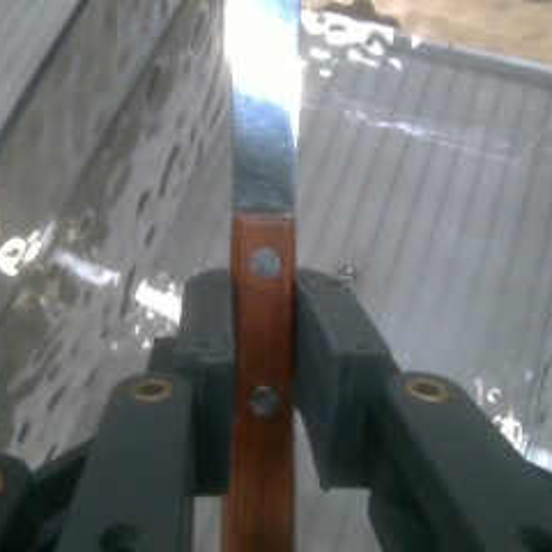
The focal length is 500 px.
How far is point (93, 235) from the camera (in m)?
0.146
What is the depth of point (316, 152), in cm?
21.7
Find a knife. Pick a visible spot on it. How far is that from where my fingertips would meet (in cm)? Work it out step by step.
Where the fingertips would meet: pixel (257, 314), depth ≈ 11.2 cm
Knife: pixel (270, 152), depth ≈ 8.6 cm
Forward = object depth - fingertip depth = 8.6 - 11.2 = -2.6 cm
Right of the fingertips ≈ 0.0 cm
Down from the fingertips ≈ -3.0 cm
Distance = sqrt(forward^2 + right^2 + down^2) = sqrt((-2.6)^2 + 0.0^2 + (-3.0)^2) = 4.0 cm
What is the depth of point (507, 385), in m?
0.175
